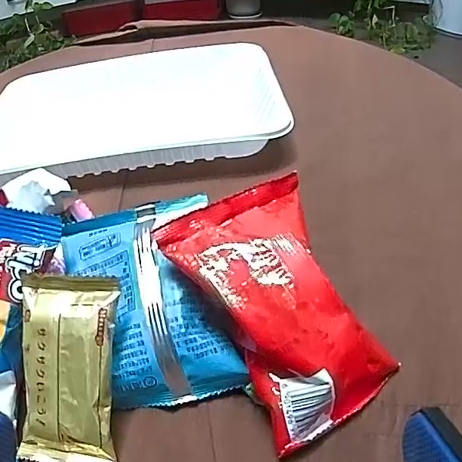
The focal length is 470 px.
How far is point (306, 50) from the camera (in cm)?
51.4
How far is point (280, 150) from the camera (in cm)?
36.9
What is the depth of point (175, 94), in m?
0.45
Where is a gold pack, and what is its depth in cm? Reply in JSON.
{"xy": [70, 360], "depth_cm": 19.9}
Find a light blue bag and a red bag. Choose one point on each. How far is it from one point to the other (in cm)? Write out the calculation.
Light blue bag: pixel (146, 314), depth ≈ 20.9 cm
Red bag: pixel (276, 299), depth ≈ 19.4 cm
Offset across the image ≈ 5.7 cm
Depth offset = 20.9 - 19.4 = 1.5 cm
Distance = sqrt(offset across the image^2 + depth offset^2) = sqrt(5.7^2 + 1.5^2) = 5.9 cm
